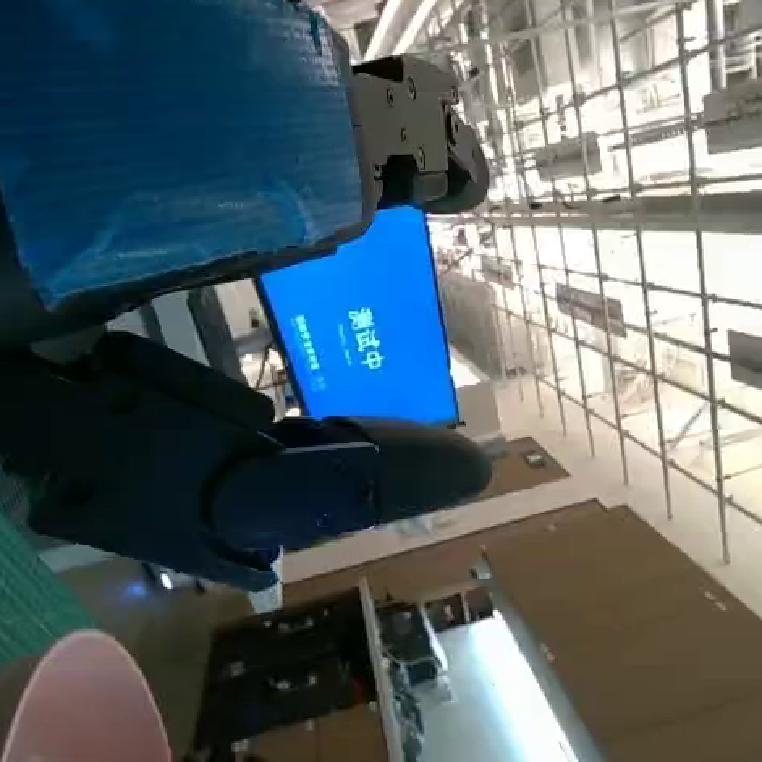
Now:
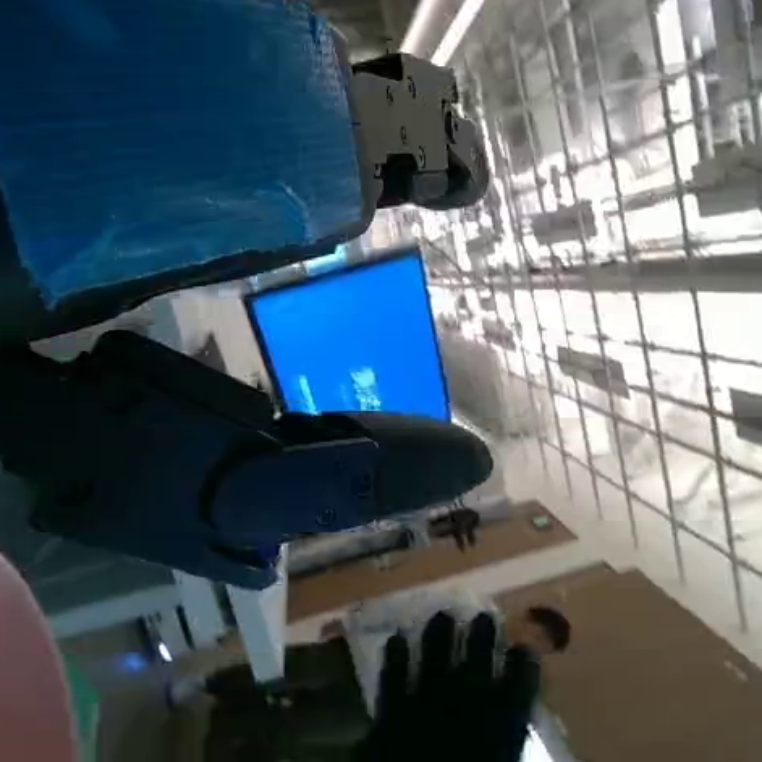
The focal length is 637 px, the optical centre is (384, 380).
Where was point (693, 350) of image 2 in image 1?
[693, 290]
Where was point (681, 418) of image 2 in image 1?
[678, 358]
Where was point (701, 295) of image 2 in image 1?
[704, 234]
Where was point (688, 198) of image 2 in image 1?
[697, 132]
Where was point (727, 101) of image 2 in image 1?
[744, 27]
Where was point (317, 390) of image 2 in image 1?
[315, 331]
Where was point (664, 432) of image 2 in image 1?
[659, 373]
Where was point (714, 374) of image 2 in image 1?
[713, 315]
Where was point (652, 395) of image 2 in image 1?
[650, 335]
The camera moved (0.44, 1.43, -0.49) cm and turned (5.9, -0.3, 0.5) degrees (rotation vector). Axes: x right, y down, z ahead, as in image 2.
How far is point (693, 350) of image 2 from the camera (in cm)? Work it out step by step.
Same point in image 1: (693, 290)
Lens distortion: small
Corrected for the turn = (693, 290) rotated by (-5.9, 0.3, -0.5) degrees = (694, 353)
Parallax in y = 353 - 350 = 3 px, too small to triangulate
Estimated depth ≈ 338.6 cm
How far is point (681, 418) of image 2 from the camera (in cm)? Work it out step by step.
Same point in image 1: (678, 358)
Lens distortion: small
Corrected for the turn = (678, 358) rotated by (-5.9, 0.3, -0.5) degrees = (683, 421)
Parallax in y = 421 - 418 = 3 px, too small to triangulate
Estimated depth ≈ 364.5 cm
